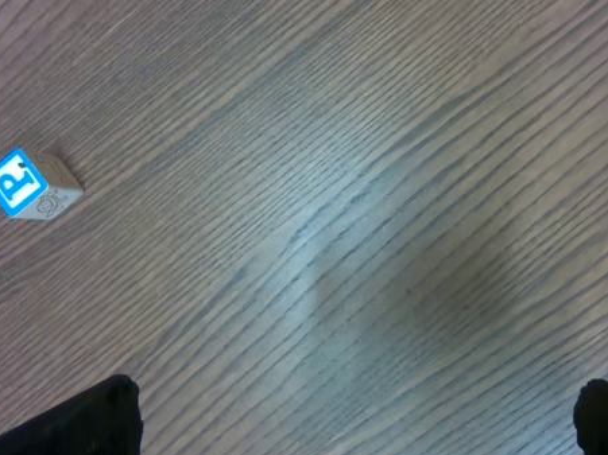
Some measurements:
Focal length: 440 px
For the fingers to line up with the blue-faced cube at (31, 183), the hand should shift 19 centimeters left.
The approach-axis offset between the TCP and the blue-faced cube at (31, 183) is 17 centimeters.
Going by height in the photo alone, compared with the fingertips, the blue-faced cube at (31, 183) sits higher.
